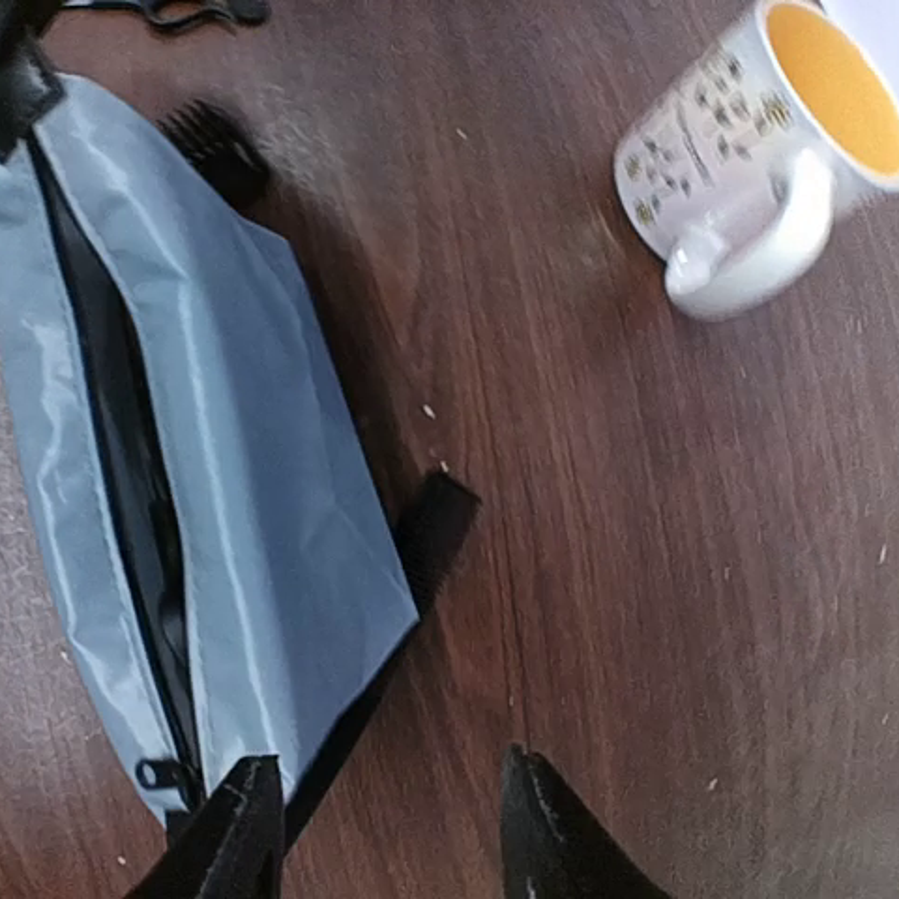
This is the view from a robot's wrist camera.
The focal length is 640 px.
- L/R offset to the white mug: right 14 cm
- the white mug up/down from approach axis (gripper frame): up 12 cm
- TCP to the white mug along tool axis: 14 cm
